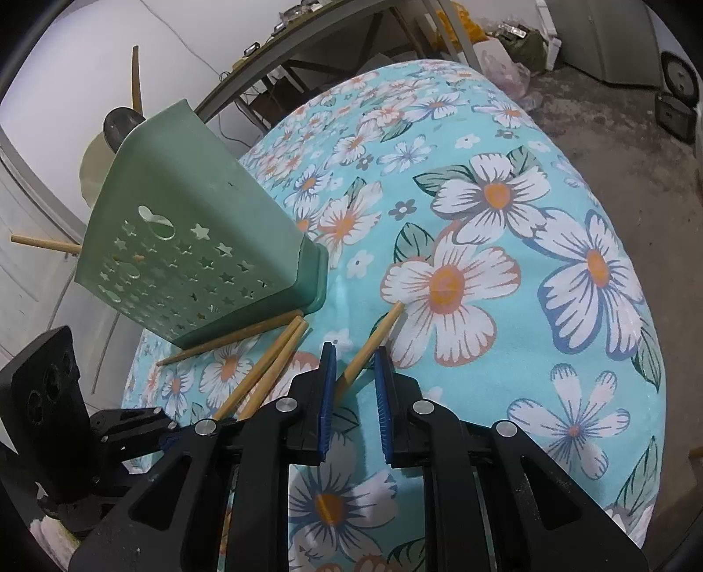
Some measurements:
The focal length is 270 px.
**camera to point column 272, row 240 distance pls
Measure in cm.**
14.5 cm

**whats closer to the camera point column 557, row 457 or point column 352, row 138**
point column 557, row 457

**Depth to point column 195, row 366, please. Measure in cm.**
20.1 cm

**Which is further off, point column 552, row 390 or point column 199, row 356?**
point column 199, row 356

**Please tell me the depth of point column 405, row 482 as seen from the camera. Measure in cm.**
8.5 cm

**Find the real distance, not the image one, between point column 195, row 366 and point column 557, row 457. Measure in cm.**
25.6 cm

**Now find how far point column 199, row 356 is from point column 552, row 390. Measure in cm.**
25.0 cm

